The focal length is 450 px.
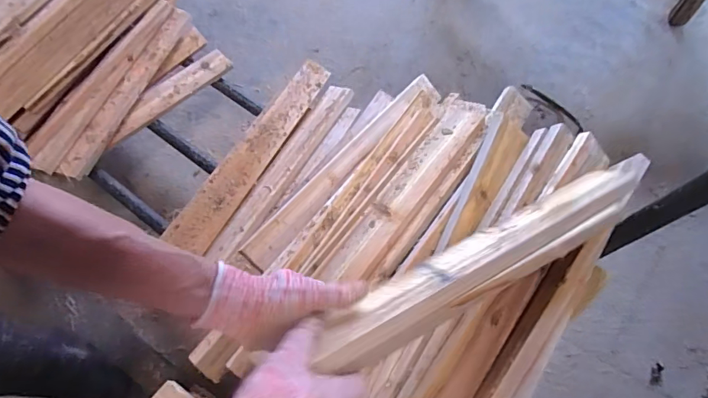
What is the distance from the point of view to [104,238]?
351 millimetres

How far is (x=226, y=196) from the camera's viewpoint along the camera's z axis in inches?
33.35

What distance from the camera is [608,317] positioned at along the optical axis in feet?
3.693

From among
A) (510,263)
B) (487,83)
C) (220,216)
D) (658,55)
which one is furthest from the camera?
(658,55)

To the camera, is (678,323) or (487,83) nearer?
(678,323)

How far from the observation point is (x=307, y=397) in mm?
347

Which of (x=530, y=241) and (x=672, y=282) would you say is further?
(x=672, y=282)

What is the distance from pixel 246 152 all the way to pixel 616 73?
1312 mm

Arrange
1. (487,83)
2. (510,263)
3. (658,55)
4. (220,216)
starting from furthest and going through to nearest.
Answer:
(658,55), (487,83), (220,216), (510,263)

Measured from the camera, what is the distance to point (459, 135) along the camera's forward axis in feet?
2.297

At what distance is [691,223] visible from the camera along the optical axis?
3.963 feet

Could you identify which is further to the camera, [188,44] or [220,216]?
[188,44]

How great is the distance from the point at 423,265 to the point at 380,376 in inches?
6.04

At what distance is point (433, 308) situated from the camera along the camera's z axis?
442 millimetres

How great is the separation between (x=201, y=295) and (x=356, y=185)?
14.37 inches

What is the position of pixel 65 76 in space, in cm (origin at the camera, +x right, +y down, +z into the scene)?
(-63.6, -27.0, 97.8)

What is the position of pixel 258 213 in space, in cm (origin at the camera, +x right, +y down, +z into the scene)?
(-18.4, 2.7, 85.0)

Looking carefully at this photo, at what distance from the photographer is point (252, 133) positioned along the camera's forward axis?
91.3 centimetres

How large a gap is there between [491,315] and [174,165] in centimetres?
98.1

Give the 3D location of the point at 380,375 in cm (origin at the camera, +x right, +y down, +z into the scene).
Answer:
(3.2, 21.4, 53.7)

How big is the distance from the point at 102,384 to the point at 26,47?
0.715 m

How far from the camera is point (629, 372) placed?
1.083m

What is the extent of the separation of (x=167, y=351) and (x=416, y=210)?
2.355 ft
